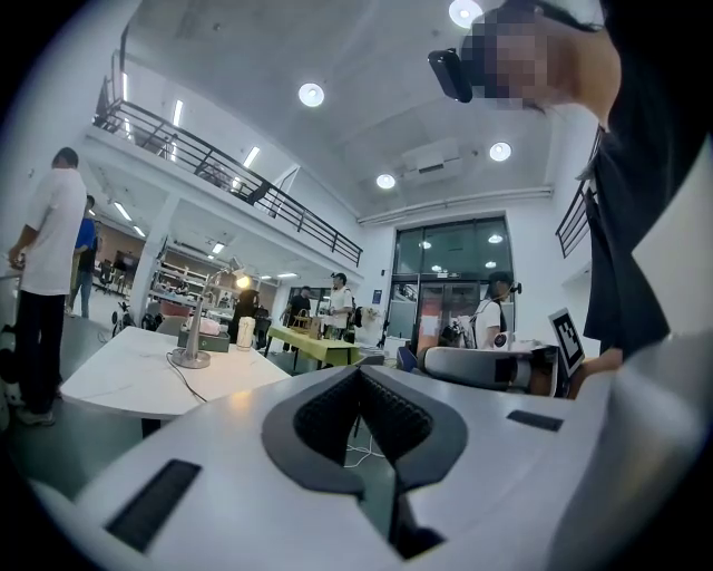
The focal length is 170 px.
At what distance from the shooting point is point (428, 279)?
4658 mm

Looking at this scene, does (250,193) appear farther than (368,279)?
No

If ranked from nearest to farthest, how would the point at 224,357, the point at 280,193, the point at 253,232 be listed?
the point at 224,357 < the point at 253,232 < the point at 280,193

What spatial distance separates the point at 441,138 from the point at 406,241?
10.774 feet

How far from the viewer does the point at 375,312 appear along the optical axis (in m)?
4.881

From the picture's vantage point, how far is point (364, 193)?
5687 mm

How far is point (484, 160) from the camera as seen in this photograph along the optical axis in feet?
10.605

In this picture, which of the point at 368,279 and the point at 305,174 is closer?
the point at 305,174

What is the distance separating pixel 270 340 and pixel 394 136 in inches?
216.86

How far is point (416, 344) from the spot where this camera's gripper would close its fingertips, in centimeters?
485.7

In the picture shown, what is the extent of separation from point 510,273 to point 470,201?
2.293 m

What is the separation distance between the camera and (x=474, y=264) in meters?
4.061

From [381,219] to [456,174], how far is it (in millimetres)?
2737

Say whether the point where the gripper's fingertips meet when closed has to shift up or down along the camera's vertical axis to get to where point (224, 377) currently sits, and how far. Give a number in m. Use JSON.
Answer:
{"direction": "down", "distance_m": 0.258}

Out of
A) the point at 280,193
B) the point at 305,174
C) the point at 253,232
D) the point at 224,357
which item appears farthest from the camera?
the point at 305,174

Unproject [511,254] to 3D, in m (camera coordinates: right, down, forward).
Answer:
(3.936, -0.819, 3.395)

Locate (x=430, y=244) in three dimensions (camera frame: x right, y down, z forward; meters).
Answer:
(2.296, -1.327, 5.000)

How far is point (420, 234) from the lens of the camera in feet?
17.340

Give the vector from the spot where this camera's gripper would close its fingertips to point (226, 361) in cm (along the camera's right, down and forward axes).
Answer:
(-56.6, 26.7, 47.0)

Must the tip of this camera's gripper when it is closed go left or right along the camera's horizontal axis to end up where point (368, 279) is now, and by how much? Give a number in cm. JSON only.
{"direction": "right", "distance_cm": 34.2}

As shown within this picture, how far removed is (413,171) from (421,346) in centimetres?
483.8

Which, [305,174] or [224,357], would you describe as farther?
[305,174]

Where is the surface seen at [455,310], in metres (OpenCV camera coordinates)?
(2.558, 0.625, 4.061)

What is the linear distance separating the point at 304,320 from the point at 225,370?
5.832ft

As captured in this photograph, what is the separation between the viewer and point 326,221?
4860 millimetres

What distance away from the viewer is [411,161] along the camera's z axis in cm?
374.8

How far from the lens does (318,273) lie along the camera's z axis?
5.397 m
